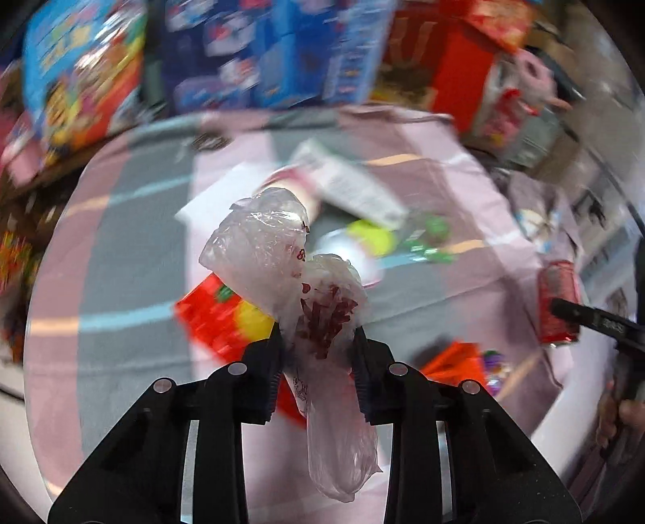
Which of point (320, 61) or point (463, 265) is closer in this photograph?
point (463, 265)

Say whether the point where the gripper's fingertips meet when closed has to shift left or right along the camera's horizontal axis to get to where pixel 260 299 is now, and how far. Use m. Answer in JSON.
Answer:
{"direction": "left", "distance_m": 0.025}

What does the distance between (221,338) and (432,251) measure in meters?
0.263

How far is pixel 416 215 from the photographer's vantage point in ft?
1.142

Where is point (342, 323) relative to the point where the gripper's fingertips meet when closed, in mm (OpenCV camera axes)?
(12, -8, -25)

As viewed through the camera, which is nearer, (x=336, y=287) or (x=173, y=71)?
(x=336, y=287)

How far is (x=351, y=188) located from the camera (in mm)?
230

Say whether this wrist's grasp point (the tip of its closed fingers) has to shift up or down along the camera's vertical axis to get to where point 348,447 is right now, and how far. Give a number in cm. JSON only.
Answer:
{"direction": "down", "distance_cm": 4.7}

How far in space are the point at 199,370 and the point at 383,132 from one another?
52.9 centimetres

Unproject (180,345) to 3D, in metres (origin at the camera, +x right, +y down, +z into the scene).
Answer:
(-0.126, 0.078, 0.198)

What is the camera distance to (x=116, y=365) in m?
0.171

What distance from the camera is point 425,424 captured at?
50 millimetres

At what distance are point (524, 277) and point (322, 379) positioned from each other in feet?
1.320

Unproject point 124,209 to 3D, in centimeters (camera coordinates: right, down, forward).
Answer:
(-28.0, -7.7, 28.0)

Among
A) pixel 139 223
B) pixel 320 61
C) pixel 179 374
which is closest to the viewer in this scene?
pixel 179 374

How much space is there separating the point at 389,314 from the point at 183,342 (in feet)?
0.683

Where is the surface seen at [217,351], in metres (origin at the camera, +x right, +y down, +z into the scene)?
(-0.081, 0.074, 0.186)

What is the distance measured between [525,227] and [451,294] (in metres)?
0.433

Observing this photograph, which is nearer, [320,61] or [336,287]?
[336,287]

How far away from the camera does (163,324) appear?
20.6cm

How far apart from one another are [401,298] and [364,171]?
0.230 meters

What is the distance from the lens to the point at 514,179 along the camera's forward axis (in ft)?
1.616

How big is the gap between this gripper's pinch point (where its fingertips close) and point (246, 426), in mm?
123

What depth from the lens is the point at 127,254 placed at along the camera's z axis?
242 mm

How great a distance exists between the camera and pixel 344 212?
1.062 ft

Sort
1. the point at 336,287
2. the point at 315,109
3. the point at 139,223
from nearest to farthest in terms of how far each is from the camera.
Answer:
the point at 336,287 → the point at 139,223 → the point at 315,109

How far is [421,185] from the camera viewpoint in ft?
1.303
